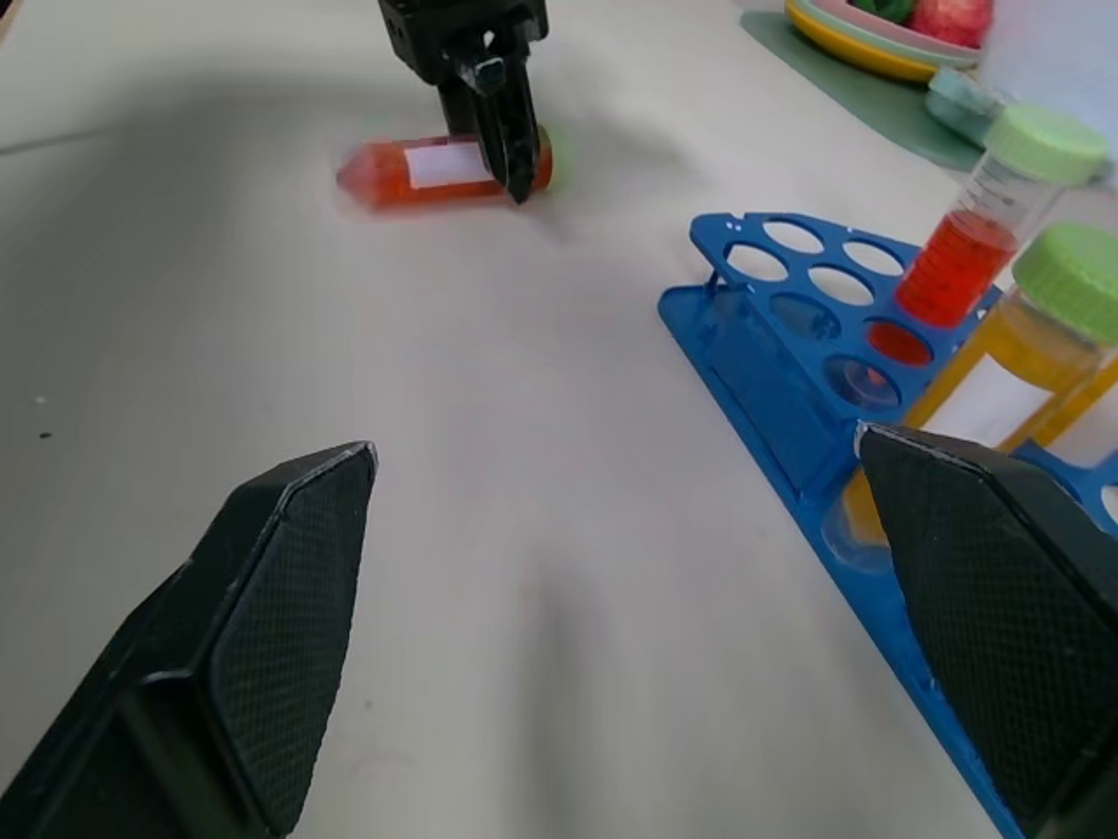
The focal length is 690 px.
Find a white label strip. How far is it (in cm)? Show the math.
Position in the image: (991, 402)
Opposite edges: (959, 387), (1013, 434)
Size in pixels = √((1013 − 959)² + (434 − 387)²) = 72 px
True size ≈ 1.8 cm
Depth = focal length × true size / size in pixels = 690 × 1.8 / 72 = 17.2 cm
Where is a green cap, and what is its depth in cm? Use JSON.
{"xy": [1066, 271], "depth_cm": 15.3}
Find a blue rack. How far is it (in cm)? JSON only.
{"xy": [781, 353], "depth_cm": 23.9}
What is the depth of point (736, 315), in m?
0.26
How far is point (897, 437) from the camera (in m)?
0.09
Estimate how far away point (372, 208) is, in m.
0.32
